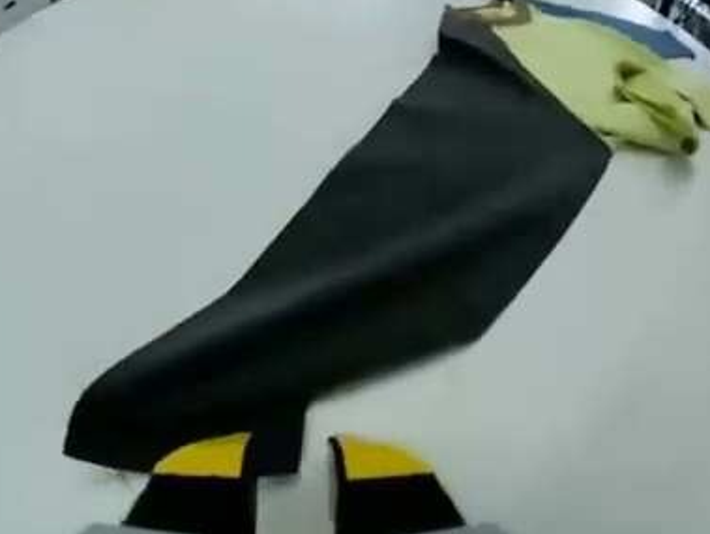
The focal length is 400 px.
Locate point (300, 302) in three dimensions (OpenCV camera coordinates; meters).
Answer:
(-0.021, 0.014, 0.150)

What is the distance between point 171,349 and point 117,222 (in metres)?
0.10

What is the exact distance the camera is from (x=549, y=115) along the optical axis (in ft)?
0.79

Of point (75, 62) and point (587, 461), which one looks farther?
point (75, 62)

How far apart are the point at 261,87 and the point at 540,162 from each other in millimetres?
192

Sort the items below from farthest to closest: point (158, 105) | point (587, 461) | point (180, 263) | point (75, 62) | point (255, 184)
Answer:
point (75, 62) → point (158, 105) → point (255, 184) → point (180, 263) → point (587, 461)

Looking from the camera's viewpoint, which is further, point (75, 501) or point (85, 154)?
point (85, 154)

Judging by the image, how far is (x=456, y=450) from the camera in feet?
0.44

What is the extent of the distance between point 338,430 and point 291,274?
0.07 meters

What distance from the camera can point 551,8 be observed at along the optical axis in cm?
38.5

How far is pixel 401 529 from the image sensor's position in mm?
71

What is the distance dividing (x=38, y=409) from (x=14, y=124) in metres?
0.30

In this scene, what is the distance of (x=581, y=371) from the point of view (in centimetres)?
15.1

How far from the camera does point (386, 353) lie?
5.95 inches

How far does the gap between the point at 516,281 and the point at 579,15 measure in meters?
0.48

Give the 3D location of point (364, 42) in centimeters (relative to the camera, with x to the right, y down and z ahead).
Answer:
(1.5, -18.8, 29.6)

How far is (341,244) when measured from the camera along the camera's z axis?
6.97 inches

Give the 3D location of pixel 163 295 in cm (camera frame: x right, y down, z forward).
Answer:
(-8.6, 1.3, 16.3)

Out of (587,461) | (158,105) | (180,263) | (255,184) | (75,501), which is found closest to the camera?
(75,501)

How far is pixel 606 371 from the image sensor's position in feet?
0.49

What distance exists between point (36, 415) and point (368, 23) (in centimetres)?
38.7

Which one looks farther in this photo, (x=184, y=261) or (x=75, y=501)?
(x=184, y=261)

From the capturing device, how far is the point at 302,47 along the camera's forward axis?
0.947ft
